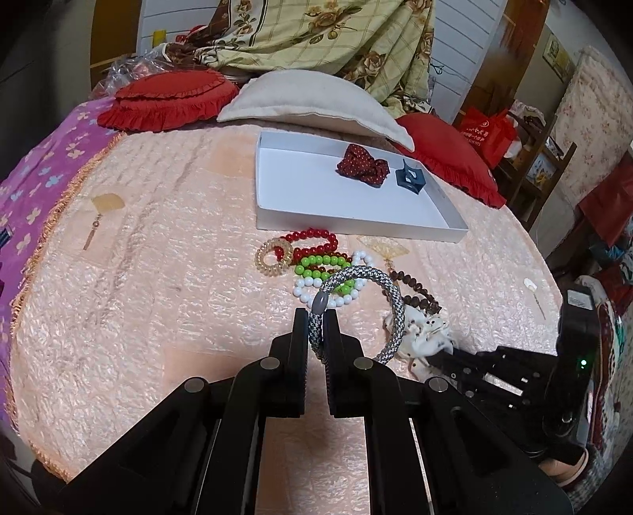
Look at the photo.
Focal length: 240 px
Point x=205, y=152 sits 35.0 cm from the camera.
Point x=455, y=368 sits 16.8 cm from the camera.
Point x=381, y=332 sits 23.2 cm from the camera.
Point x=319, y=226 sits 28.4 cm from the camera.
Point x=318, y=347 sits 11.6 cm from the camera.
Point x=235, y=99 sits 41.8 cm from the camera.
